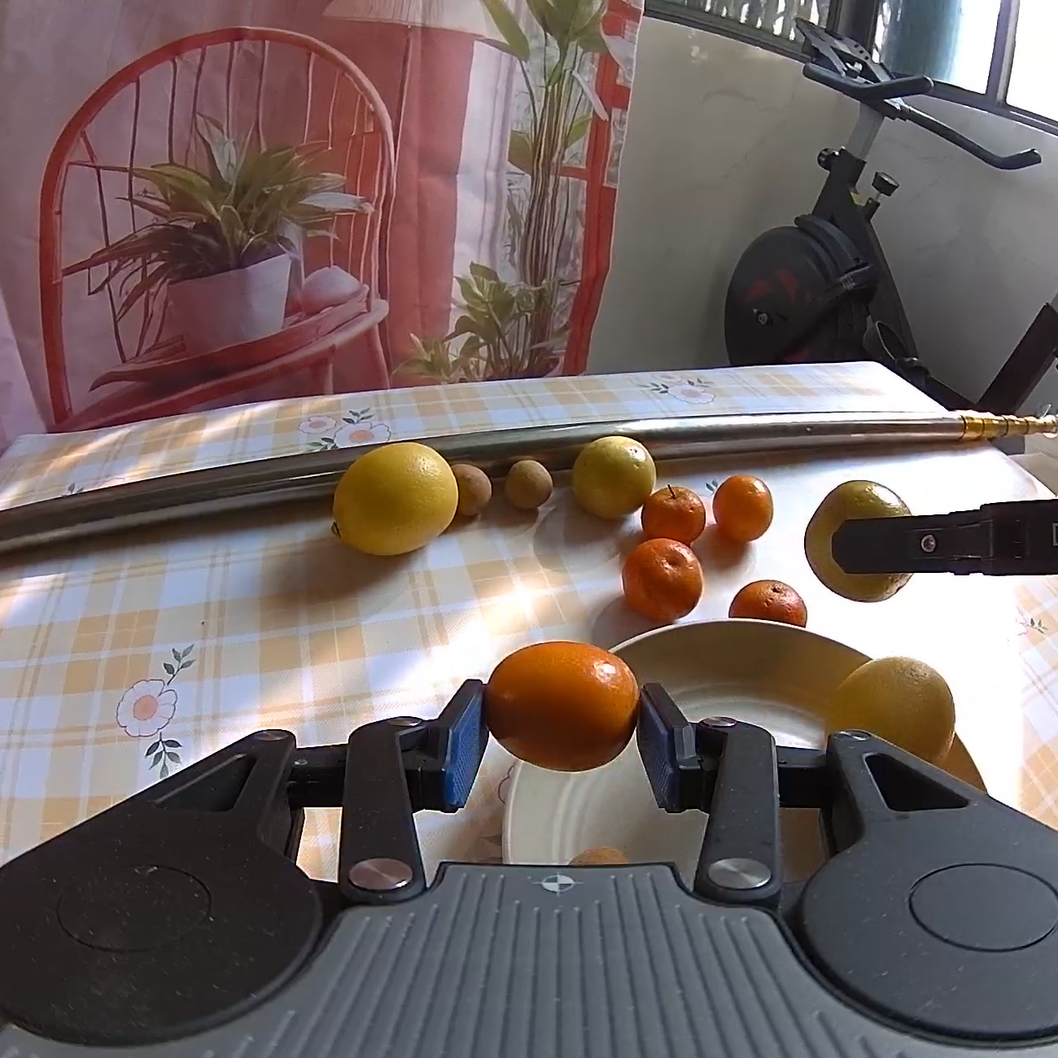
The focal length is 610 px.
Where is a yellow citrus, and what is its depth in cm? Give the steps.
Position in the image: (614, 477)
Edges: (574, 496), (652, 457)
Size in pixels = √((652 − 574)² + (496 − 457)²) = 87 px
Physical size ≈ 4.8 cm
Depth = focal length × physical size ÷ size in pixels = 610 × 4.8 ÷ 87 = 33.7 cm
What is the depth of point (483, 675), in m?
0.254
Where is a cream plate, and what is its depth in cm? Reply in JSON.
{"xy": [742, 652], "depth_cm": 25.2}
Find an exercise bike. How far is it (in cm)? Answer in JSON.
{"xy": [880, 277], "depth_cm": 98.8}
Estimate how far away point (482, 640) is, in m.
0.269
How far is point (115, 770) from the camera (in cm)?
18.7
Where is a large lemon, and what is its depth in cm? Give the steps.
Position in the image: (396, 497)
Edges: (334, 499), (459, 499)
Size in pixels = 459 − 334 = 125 px
Physical size ≈ 6.1 cm
Depth = focal length × physical size ÷ size in pixels = 610 × 6.1 ÷ 125 = 29.8 cm
